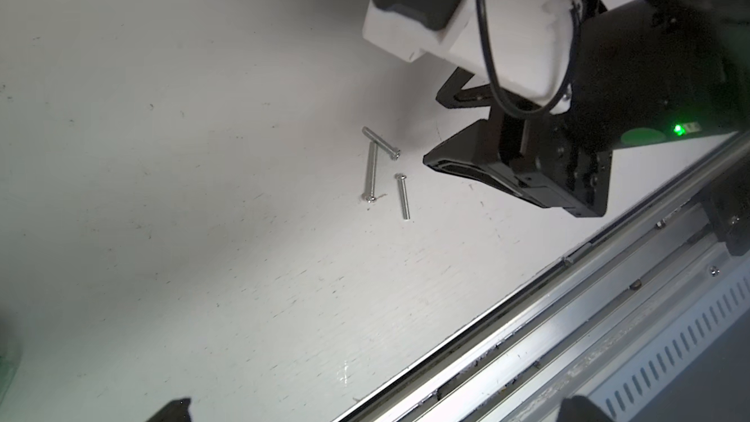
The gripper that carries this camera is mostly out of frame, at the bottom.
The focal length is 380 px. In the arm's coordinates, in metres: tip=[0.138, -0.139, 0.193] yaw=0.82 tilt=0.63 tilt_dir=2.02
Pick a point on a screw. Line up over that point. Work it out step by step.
Screw: at (400, 176)
Spot straight below the gripper: (315, 307)
Gap right in the image ≈ 0.064 m
Gap up in the image ≈ 0.091 m
Image right, in the arm's axes = (cos(yaw), sin(yaw)) = (cos(0.82), sin(0.82)) = (0.682, 0.731)
Image up, in the arm's axes = (-sin(yaw), cos(yaw)) = (-0.731, 0.682)
Move = gap right × image right + gap up × image up = 0.064 × (0.682, 0.731) + 0.091 × (-0.731, 0.682) = (-0.023, 0.109) m
Goal = tip + move = (0.138, -0.139) + (-0.023, 0.109) = (0.115, -0.030) m
Distance to move = √((-0.023)² + 0.109²) = 0.111 m
Lined up before the move (within 0.02 m)? 0.111 ≥ 0.02, so no
